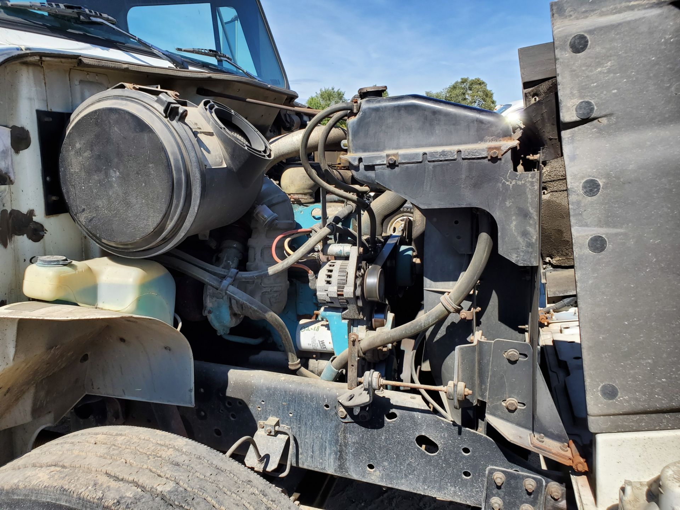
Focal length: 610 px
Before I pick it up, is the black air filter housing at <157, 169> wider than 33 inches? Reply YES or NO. NO.
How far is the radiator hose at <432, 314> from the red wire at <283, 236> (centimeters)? 56.1 centimeters.
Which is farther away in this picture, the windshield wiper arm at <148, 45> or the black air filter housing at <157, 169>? The windshield wiper arm.
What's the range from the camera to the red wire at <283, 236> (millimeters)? 1831 millimeters.
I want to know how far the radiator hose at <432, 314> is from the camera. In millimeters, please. 1481 millimeters.
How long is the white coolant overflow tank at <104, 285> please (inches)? 14.9 inches.
